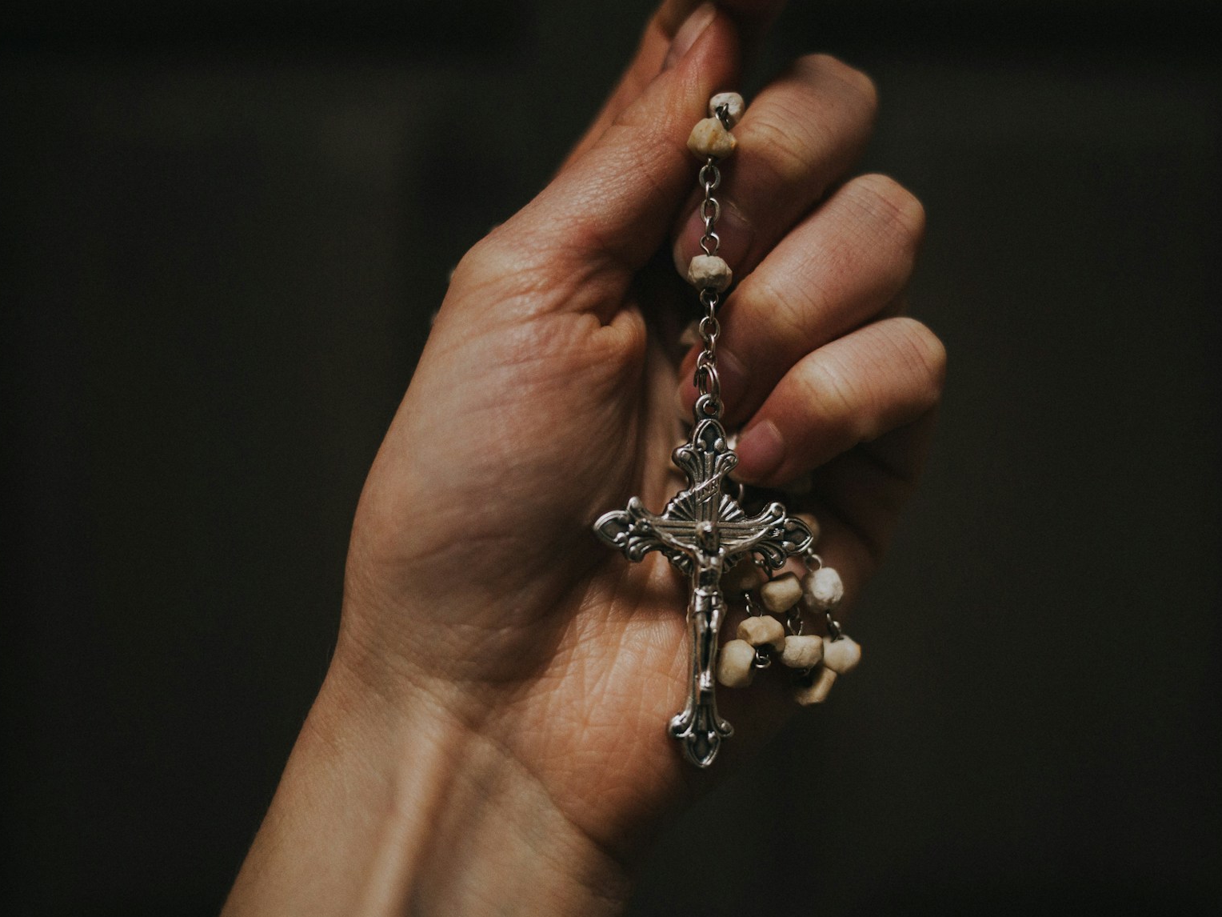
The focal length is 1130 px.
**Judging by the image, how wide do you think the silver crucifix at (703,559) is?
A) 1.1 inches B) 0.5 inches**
A)

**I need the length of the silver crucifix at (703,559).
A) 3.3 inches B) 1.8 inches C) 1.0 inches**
B)

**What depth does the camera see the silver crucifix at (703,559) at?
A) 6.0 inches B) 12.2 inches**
A)

